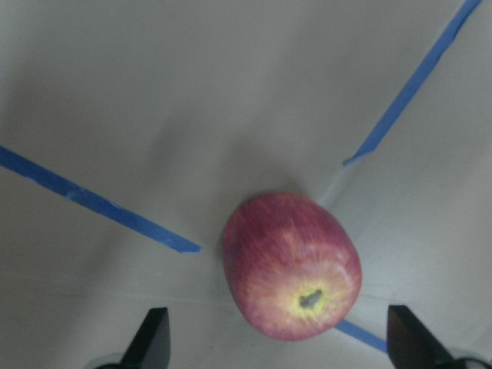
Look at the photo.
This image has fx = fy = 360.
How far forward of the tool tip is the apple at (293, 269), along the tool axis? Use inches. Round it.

1 inch.

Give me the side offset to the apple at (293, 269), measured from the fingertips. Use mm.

Right: 11 millimetres.

